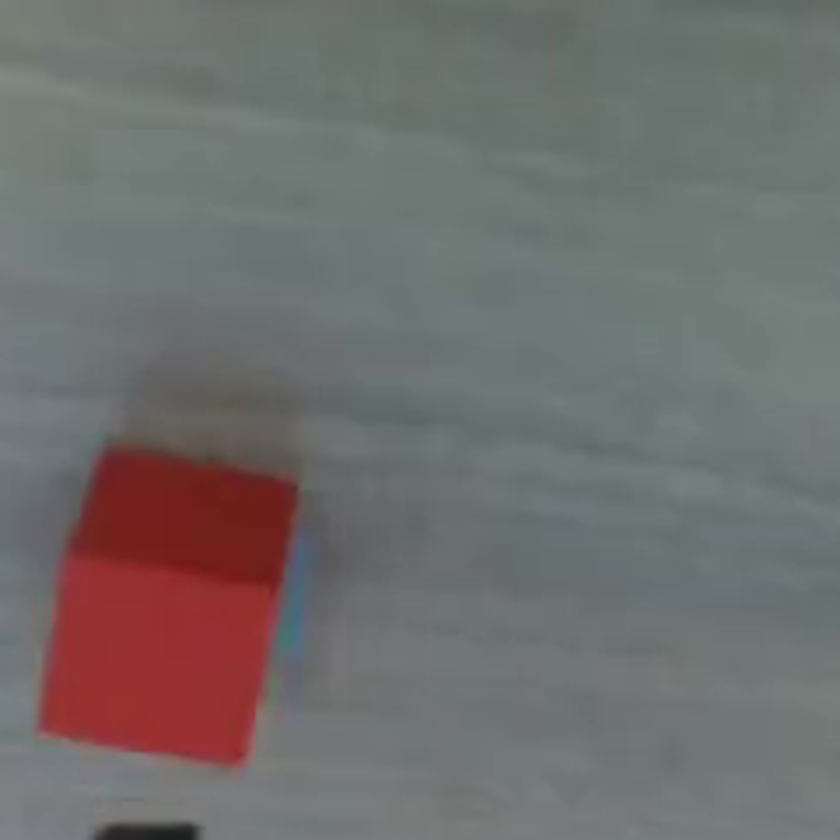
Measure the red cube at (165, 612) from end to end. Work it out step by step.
True span: about 3.5 cm
Opposite edges: (140, 751), (194, 462)
Span in the image = sqrt((194 - 140)^2 + (751 - 462)^2) = 294 px
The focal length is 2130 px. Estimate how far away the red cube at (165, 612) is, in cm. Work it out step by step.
Distance from the camera = focal length * true span / span in the image = 2130 * 3.5 / 294 = 25.4 cm
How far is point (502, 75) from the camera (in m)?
0.246
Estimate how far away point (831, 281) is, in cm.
25.3
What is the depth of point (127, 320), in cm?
26.0
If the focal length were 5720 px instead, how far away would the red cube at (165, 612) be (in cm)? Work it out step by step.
Distance from the camera = focal length * true span / span in the image = 5720 * 3.5 / 294 = 68.1 cm
